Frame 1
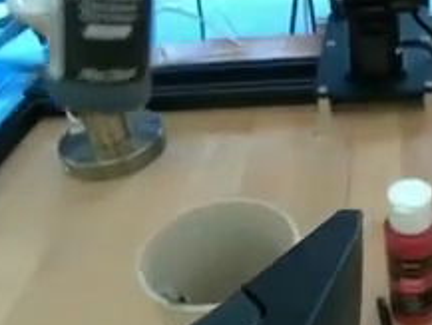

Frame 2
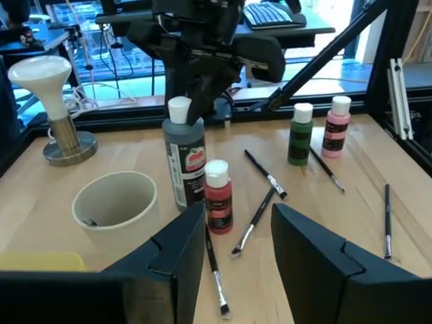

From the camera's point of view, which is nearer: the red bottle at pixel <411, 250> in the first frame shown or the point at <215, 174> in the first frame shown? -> the red bottle at pixel <411, 250> in the first frame shown
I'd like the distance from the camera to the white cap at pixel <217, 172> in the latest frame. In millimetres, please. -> approx. 325 mm
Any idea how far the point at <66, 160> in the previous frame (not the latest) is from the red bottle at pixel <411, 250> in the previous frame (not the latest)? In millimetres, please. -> approx. 368 mm
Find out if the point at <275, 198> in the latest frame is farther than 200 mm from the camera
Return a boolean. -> true
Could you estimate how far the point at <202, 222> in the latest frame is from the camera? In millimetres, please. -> approx. 90 mm
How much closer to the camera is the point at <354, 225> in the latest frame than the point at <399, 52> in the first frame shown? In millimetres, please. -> 262 mm
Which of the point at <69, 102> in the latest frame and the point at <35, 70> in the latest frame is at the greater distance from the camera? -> the point at <69, 102> in the latest frame
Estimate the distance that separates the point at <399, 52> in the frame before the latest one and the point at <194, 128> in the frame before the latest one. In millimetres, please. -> approx. 222 mm
